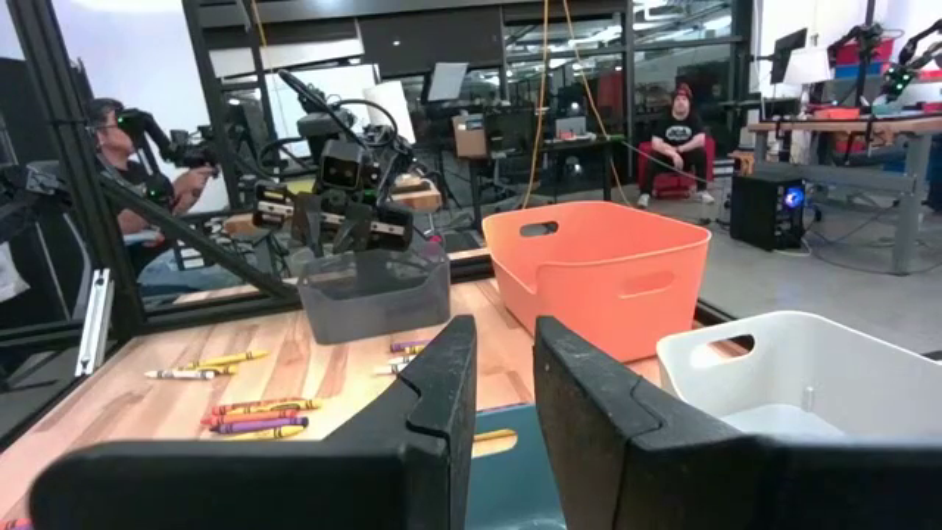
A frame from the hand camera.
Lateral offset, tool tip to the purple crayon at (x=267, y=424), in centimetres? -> 19.5cm left to line up with the purple crayon at (x=267, y=424).
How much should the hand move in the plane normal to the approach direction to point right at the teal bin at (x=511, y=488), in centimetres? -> To center the teal bin at (x=511, y=488) on the tool axis, the gripper moves 1.6cm right and 17.8cm down.
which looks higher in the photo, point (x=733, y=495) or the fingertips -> In the photo, the fingertips appear higher than point (x=733, y=495).
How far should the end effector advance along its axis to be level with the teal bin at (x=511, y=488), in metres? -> It's 0.133m.
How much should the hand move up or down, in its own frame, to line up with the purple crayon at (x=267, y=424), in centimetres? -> The gripper's vertical error to the purple crayon at (x=267, y=424), expressed in its own frame, is 23.4cm down.
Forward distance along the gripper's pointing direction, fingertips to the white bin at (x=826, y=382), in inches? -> Approx. 8.2in.
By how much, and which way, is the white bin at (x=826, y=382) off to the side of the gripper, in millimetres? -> Maybe 259mm right.
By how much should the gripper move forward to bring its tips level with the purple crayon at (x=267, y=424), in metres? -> 0.260m ahead.
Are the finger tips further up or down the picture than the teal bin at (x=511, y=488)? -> The finger tips are further up in the picture.
